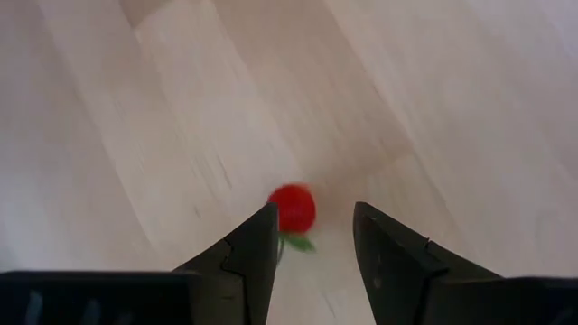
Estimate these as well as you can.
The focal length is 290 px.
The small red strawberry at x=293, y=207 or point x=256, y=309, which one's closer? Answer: Going with point x=256, y=309.
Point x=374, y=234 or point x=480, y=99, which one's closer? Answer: Going with point x=374, y=234.
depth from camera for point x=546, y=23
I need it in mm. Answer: Its depth is about 115 millimetres.
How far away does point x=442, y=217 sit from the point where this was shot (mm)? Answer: Somewhere near 122 millimetres.
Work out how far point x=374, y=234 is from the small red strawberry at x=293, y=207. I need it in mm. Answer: Close to 52 millimetres.
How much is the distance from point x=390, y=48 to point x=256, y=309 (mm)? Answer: Looks like 117 millimetres.
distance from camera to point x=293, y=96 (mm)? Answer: About 139 millimetres from the camera.
